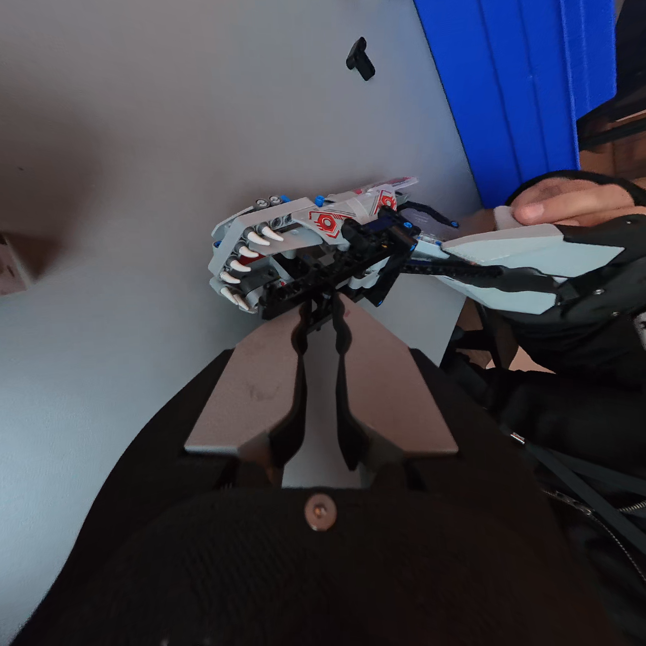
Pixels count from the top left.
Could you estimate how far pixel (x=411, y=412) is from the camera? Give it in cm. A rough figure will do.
7 cm

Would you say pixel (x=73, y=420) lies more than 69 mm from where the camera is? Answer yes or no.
Yes

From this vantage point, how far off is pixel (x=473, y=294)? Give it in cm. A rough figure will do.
20 cm

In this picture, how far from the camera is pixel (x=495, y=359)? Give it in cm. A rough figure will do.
58 cm

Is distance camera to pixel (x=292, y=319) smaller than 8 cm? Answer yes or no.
No

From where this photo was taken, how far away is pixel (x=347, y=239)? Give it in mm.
138 mm

